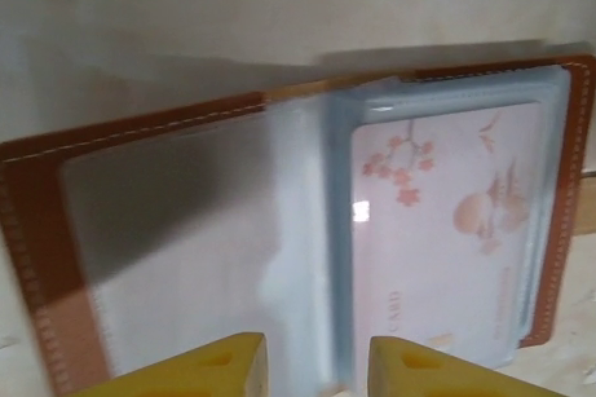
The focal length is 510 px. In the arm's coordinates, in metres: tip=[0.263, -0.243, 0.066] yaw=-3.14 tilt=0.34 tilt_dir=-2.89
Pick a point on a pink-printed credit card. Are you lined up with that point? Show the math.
Pink-printed credit card: pixel (453, 221)
Going straight down, the gripper lands at: (261, 239)
Gap right in the picture ≈ 0.051 m
Gap up in the picture ≈ 0.004 m
Picture right, in the arm's axes = (cos(yaw), sin(yaw)) = (cos(-3.14), sin(-3.14)) = (-1.000, -0.002)
Picture up, in the arm's axes = (-sin(yaw), cos(yaw)) = (0.002, -1.000)
Move = gap right · picture right + gap up · picture up = 0.051 · (-1.000, -0.002) + 0.004 · (0.002, -1.000) = (-0.051, -0.004) m
Target = tip + move = (0.263, -0.243) + (-0.051, -0.004) = (0.212, -0.247) m
Distance to move = √((-0.051)² + (-0.004)²) = 0.051 m
Lined up (within 0.02 m)? 0.051 ≥ 0.02, so no
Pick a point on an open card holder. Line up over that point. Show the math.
Open card holder: pixel (32, 234)
Going straight down, the gripper lands at: (261, 239)
Gap right in the picture ≈ -0.055 m
Gap up in the picture ≈ 0.009 m
Picture right, in the arm's axes = (cos(yaw), sin(yaw)) = (cos(-3.14), sin(-3.14)) = (-1.000, -0.002)
Picture up, in the arm's axes = (-sin(yaw), cos(yaw)) = (0.002, -1.000)
Move = gap right · picture right + gap up · picture up = -0.055 · (-1.000, -0.002) + 0.009 · (0.002, -1.000) = (0.055, -0.009) m
Target = tip + move = (0.263, -0.243) + (0.055, -0.009) = (0.318, -0.252) m
Distance to move = √(0.055² + (-0.009)²) = 0.056 m
Lined up before the move (within 0.02 m)? 0.056 ≥ 0.02, so no
